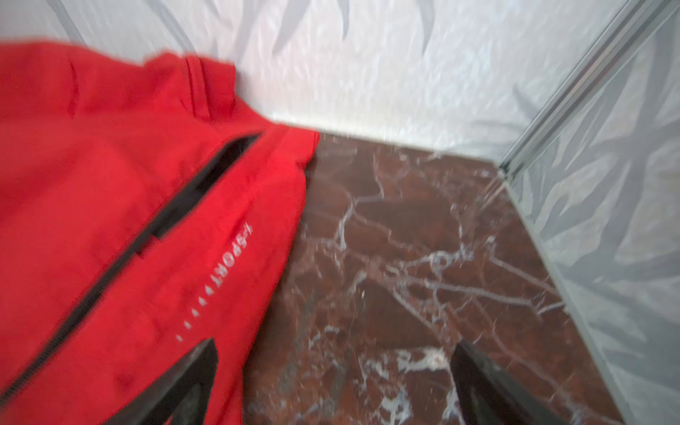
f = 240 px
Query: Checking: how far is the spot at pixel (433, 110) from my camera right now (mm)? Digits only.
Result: 434
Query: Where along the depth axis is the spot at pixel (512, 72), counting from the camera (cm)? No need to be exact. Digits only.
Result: 38
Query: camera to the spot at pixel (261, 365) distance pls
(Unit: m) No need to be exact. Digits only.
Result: 0.21
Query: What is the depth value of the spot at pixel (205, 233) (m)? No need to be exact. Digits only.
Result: 0.21
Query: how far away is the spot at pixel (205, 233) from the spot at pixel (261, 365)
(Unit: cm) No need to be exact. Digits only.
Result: 12
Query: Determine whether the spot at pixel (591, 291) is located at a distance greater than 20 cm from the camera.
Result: yes
